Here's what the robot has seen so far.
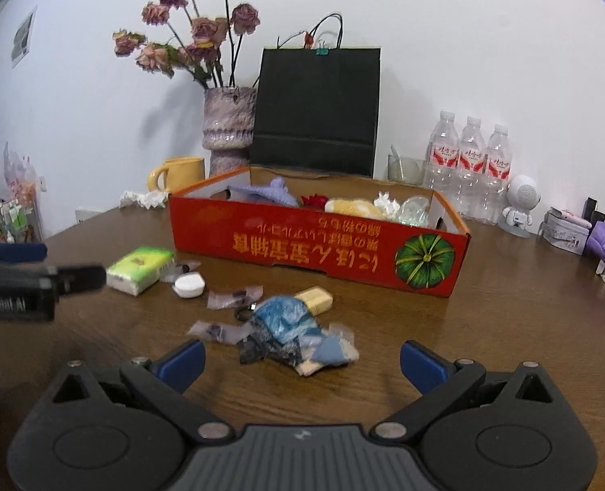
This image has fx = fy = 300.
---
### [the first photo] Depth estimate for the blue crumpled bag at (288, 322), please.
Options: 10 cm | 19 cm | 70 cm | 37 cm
19 cm

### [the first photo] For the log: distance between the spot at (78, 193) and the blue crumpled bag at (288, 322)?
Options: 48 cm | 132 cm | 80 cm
132 cm

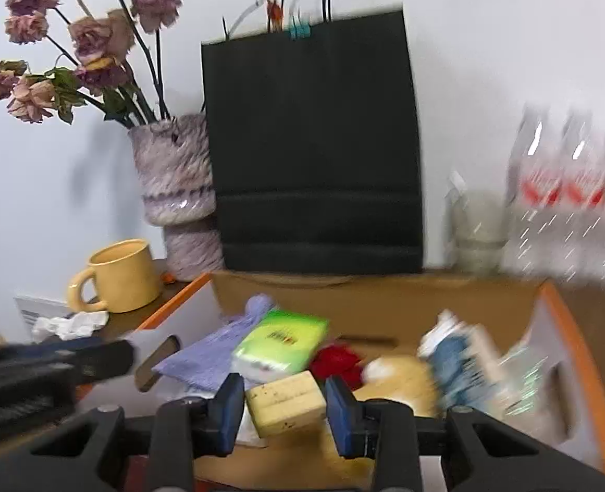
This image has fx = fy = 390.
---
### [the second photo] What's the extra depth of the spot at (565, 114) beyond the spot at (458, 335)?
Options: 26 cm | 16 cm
16 cm

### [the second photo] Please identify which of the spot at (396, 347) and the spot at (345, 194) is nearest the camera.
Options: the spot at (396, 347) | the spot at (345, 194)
the spot at (396, 347)

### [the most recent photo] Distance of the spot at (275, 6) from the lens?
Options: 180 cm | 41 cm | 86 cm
41 cm

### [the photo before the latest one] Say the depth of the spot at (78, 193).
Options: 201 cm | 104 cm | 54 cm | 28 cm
104 cm

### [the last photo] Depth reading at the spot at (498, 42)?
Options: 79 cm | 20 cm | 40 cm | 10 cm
40 cm

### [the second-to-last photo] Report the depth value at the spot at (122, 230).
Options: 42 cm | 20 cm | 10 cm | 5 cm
42 cm

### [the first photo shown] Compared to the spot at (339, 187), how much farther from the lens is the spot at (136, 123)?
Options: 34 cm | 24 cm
34 cm

